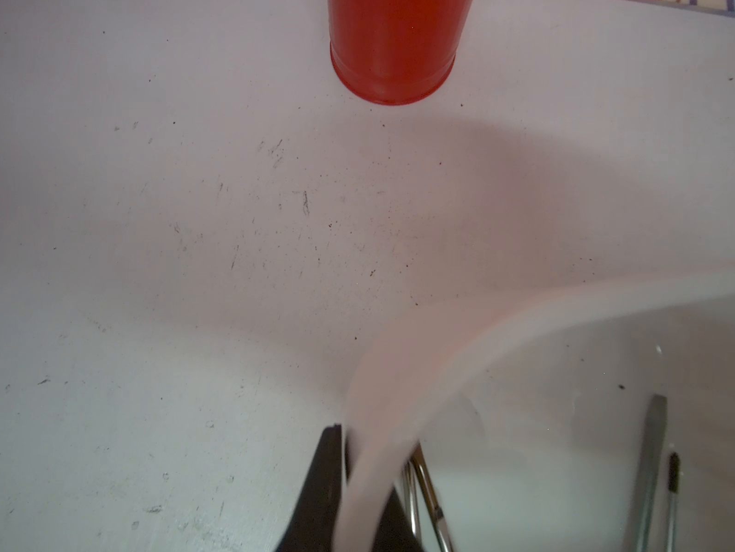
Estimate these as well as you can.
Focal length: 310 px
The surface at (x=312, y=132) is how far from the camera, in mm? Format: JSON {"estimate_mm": 213}
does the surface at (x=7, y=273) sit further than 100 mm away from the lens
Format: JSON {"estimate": true}
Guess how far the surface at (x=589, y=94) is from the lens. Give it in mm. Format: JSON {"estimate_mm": 229}
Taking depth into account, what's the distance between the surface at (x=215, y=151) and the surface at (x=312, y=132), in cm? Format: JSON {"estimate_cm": 6.8}
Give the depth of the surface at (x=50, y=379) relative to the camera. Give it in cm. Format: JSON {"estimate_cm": 17.0}
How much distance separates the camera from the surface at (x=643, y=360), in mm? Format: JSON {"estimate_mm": 186}
